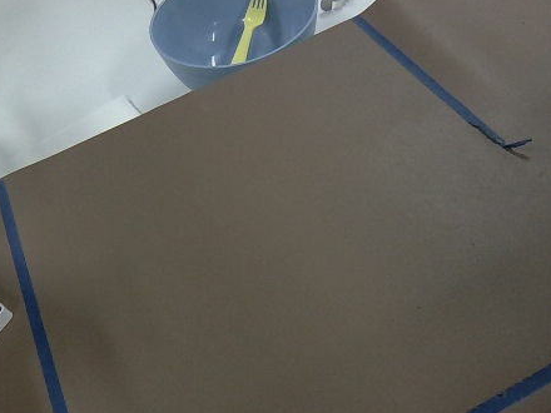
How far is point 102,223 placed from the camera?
503 mm

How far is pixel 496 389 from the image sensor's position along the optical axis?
1.193ft

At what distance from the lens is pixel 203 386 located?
39.6 cm

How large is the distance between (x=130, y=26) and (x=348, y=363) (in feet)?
2.169

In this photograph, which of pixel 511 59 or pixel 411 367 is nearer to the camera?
pixel 411 367

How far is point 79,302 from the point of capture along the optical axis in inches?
17.94

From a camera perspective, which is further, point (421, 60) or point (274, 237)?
point (421, 60)

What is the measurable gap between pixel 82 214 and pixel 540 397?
0.386 m

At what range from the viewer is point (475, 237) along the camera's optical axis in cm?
43.5

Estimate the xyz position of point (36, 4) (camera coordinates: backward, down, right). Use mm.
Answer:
(-958, -329, -388)

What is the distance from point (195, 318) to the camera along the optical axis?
43.0 cm

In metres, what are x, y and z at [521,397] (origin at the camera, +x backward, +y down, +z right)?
(-0.358, 0.119, 0.153)

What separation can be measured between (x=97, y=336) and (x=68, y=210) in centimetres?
13.6

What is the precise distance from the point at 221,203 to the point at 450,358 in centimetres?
22.2

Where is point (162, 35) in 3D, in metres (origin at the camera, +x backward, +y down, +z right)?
(-0.689, -0.199, -0.132)

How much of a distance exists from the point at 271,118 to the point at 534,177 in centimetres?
23.1

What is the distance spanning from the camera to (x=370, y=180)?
0.483 metres

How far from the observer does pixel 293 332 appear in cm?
41.0

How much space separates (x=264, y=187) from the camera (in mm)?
497

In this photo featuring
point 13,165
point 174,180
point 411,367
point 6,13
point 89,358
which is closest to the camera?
point 411,367

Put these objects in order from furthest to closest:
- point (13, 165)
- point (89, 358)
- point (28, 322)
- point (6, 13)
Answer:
point (6, 13) → point (13, 165) → point (28, 322) → point (89, 358)

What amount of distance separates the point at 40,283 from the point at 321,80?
0.315 m
